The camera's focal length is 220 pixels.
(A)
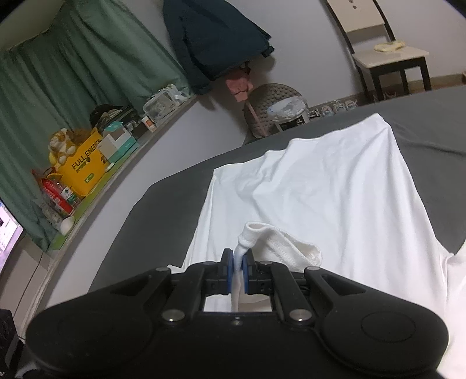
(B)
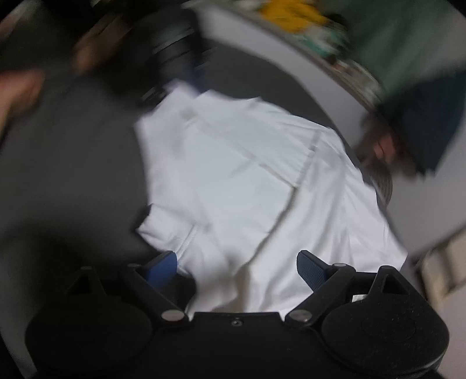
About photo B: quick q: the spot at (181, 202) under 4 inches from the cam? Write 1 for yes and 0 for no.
0

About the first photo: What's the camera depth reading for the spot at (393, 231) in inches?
about 8.2 inches

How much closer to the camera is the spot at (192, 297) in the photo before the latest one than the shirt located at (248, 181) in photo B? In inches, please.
8.1 inches

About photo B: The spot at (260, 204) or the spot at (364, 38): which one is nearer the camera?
the spot at (260, 204)

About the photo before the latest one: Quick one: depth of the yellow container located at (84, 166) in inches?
about 34.1 inches

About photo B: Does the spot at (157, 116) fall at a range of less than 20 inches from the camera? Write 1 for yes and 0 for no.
1

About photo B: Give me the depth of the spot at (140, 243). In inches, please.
about 6.5 inches

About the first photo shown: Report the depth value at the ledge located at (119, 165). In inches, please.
about 29.7 inches

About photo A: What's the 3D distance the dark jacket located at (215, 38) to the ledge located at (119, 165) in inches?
about 31.6 inches

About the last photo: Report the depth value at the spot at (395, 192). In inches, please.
about 53.0 inches

